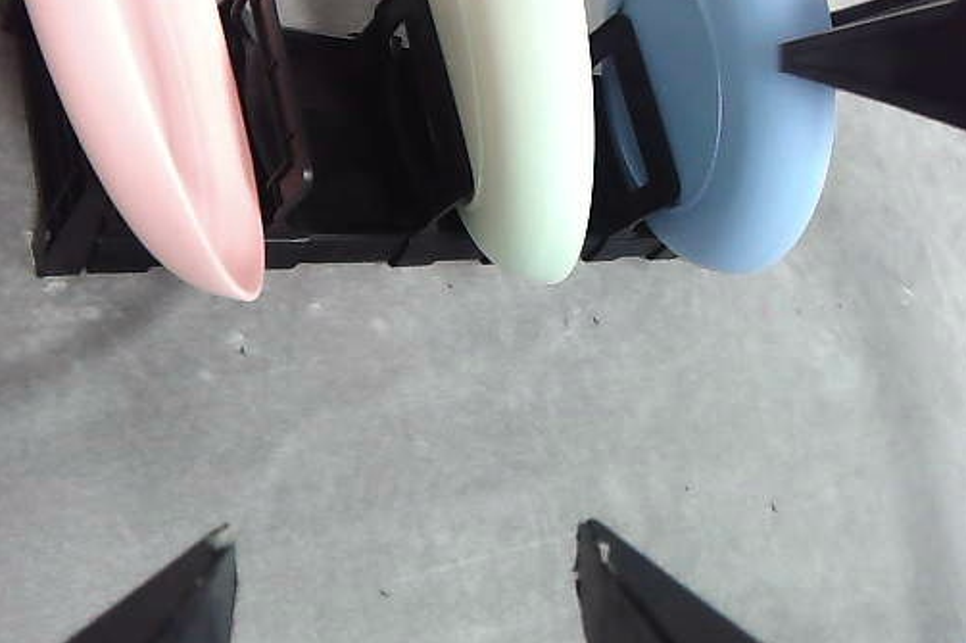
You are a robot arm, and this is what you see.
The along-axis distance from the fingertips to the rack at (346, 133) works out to 322 millimetres.
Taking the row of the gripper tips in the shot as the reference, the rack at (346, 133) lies above it.
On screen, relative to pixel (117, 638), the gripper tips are higher.
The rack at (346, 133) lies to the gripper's left.
